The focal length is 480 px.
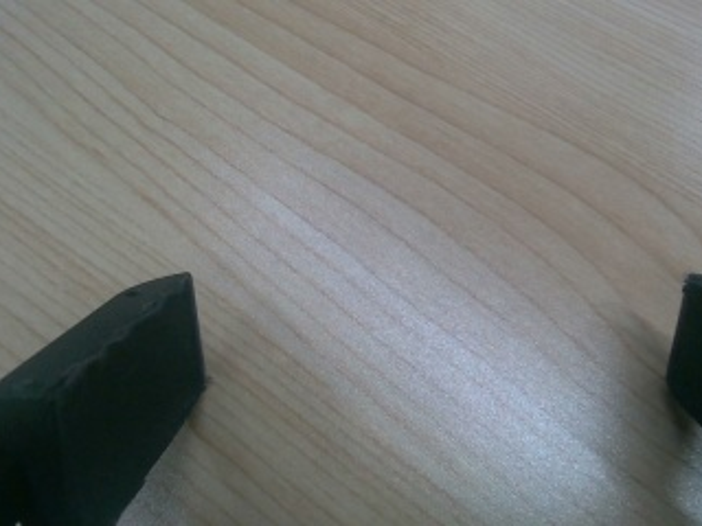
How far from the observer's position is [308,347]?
0.101m

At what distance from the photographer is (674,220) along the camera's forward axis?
0.107 metres

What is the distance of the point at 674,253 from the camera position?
10.3cm

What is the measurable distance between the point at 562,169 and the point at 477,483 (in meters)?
0.077

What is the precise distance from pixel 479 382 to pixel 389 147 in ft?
0.205

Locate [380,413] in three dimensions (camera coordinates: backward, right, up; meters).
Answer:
(-0.094, 0.006, -0.030)

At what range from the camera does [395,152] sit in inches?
4.78

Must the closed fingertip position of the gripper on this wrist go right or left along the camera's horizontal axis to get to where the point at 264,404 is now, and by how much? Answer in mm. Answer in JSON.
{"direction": "left", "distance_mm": 36}

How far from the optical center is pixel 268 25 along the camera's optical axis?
0.146 meters

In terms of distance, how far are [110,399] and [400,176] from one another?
80mm

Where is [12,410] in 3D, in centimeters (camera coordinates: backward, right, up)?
(-5.4, -3.6, -1.6)

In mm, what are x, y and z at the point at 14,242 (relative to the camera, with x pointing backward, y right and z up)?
(-119, -79, 5)

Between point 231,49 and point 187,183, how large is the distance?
0.048m

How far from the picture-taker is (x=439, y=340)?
0.327ft

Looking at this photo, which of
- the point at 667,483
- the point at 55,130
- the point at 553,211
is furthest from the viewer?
the point at 55,130

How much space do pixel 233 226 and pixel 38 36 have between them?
0.312ft

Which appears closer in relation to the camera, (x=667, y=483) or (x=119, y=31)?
(x=667, y=483)

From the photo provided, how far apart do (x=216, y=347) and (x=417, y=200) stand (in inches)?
2.23

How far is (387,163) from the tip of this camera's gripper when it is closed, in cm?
3.4

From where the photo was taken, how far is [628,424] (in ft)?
0.292

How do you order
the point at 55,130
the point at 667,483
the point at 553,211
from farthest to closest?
1. the point at 55,130
2. the point at 553,211
3. the point at 667,483

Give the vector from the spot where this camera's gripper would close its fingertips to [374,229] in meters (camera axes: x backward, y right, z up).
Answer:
(-0.001, -0.013, 0.014)

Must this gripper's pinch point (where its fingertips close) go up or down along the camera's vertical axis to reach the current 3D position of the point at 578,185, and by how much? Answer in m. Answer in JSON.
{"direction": "up", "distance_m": 0.026}

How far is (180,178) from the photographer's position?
0.403 feet

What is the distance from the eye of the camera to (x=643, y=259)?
10.3cm

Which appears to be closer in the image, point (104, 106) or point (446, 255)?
point (446, 255)

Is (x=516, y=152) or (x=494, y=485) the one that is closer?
(x=494, y=485)
